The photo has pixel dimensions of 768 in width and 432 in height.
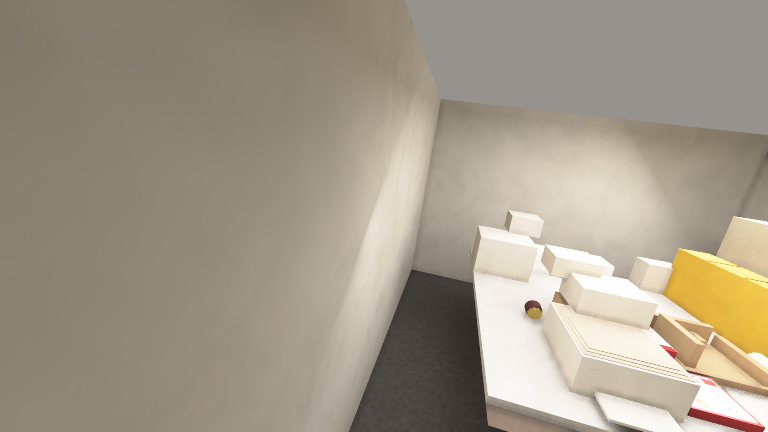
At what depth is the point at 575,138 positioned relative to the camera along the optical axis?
3680 mm

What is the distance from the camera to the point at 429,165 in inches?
163.92

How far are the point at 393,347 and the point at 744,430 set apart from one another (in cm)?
213.9

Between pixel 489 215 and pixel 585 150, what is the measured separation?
1369mm

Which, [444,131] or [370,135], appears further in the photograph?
[444,131]

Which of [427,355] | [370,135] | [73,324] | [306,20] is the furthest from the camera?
[427,355]

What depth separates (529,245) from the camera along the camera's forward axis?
2.74 metres

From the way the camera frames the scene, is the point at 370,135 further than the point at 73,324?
Yes

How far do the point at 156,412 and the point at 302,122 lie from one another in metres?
0.56

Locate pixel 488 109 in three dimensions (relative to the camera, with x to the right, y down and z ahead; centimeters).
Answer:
(133.6, -136.2, 383.8)

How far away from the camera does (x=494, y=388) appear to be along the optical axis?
1.49m

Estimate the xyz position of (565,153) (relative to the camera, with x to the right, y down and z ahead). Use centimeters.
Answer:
(226.2, -77.9, 374.1)

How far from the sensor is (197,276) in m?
0.45

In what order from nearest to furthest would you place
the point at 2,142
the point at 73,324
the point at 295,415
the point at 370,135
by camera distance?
1. the point at 2,142
2. the point at 73,324
3. the point at 295,415
4. the point at 370,135

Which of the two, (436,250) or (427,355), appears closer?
(427,355)

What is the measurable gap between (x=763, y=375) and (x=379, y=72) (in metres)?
2.75

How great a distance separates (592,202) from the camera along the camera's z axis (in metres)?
3.79

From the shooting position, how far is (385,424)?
6.686 feet

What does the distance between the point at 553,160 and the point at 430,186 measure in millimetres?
1574

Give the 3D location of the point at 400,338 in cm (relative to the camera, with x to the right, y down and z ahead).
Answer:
(16.2, 120.0, 294.0)

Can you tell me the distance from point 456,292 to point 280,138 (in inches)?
150.46

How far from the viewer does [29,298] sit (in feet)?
0.88

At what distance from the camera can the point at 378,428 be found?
200.3 cm
